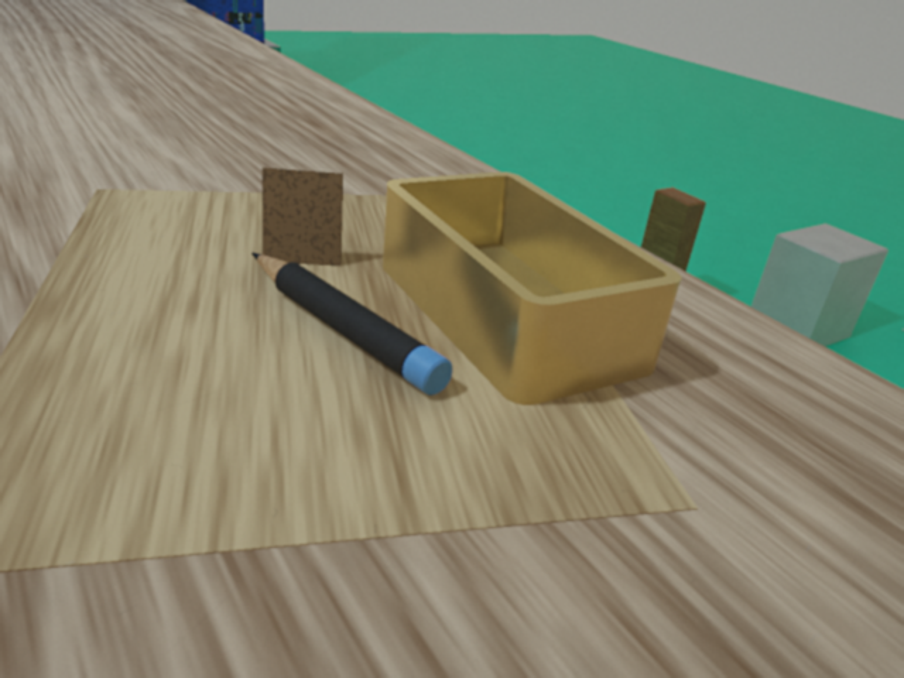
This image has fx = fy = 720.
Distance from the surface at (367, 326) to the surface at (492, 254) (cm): 12.9
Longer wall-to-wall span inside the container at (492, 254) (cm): 13.8
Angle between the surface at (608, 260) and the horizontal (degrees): 90
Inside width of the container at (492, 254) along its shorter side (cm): 7.1
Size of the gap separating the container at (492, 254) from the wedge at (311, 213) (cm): 2.4
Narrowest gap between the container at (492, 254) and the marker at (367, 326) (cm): 1.8
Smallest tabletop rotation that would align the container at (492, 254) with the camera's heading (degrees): 31
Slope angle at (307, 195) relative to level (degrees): 76
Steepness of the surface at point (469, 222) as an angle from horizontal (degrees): 90
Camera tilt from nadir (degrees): 59
